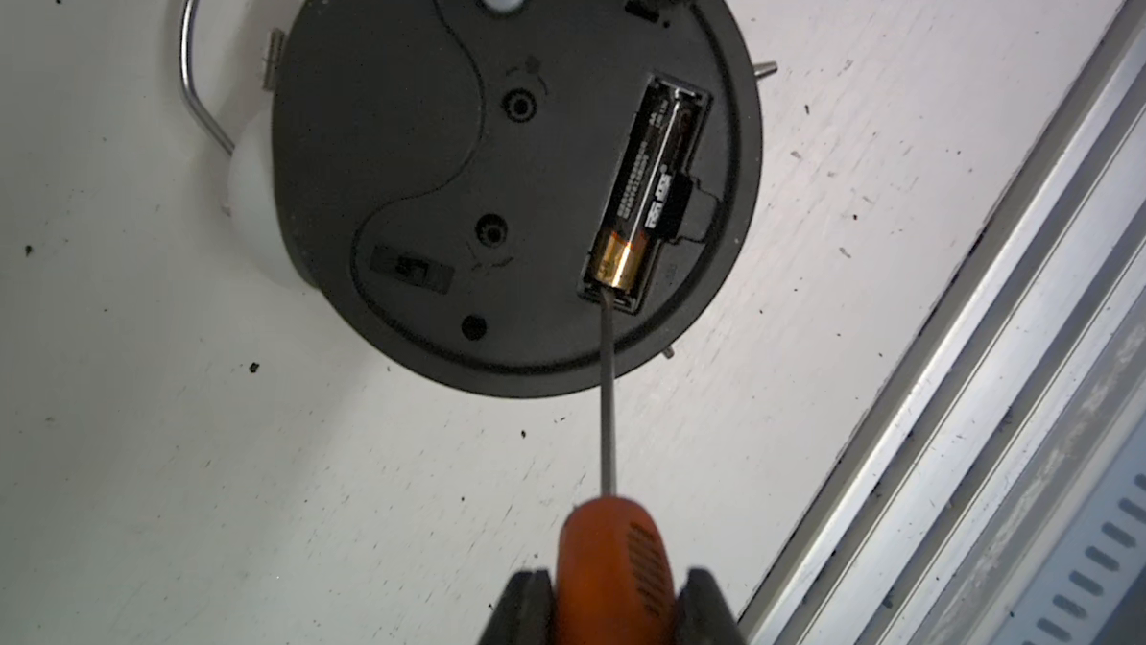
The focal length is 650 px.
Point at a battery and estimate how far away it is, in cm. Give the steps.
Position in the image: (651, 179)
Opposite edges: (616, 293), (684, 87)
Apparent size = sqrt((684 - 616)^2 + (293 - 87)^2) = 217 px
Real size: about 5.1 cm
Distance from the camera = focal length * real size / apparent size = 650 * 5.1 / 217 = 15.3 cm
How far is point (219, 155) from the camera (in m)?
0.199
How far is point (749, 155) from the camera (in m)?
0.162
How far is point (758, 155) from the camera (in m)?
0.162
